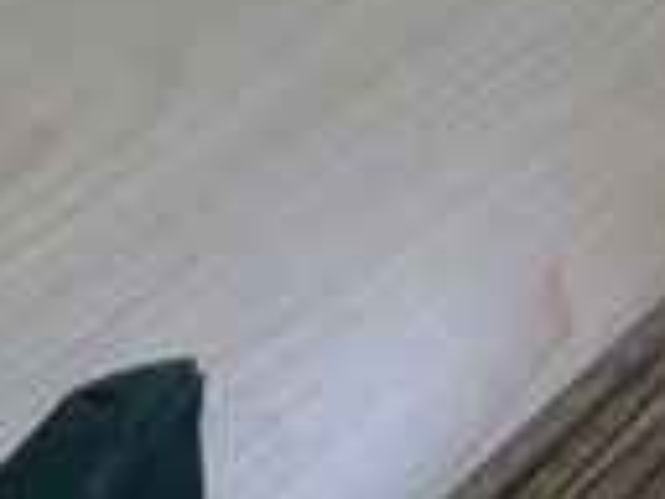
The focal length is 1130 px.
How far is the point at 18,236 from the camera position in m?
0.219

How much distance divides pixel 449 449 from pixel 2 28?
0.457 ft

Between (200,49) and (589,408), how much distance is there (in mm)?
121

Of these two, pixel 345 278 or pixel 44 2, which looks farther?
pixel 44 2

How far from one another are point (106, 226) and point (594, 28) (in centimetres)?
13.0

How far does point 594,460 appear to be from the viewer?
191mm

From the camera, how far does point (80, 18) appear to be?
26.3 centimetres

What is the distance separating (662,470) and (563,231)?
60 mm

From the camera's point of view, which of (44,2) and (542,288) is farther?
(44,2)

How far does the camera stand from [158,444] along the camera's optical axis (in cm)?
8.9

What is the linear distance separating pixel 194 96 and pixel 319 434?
89 millimetres

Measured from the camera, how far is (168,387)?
0.095 metres

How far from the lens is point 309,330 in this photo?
210 mm

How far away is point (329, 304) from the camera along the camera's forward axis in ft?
0.701

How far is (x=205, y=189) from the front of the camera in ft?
0.759

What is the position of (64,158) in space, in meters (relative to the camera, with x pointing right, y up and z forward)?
(-0.053, 0.017, 0.234)

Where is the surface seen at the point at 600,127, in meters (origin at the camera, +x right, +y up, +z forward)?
(0.061, 0.027, 0.254)

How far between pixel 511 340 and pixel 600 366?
0.057 feet

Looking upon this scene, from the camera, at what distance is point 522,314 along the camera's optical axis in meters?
0.215

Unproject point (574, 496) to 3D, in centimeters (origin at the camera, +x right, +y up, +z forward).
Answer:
(4.1, -4.2, 18.5)
